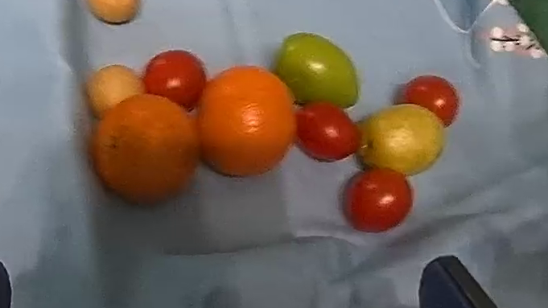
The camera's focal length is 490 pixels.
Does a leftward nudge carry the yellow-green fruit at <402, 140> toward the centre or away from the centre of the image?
toward the centre

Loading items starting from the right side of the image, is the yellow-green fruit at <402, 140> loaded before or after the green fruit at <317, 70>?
before

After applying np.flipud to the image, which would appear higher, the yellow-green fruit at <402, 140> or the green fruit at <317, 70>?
the yellow-green fruit

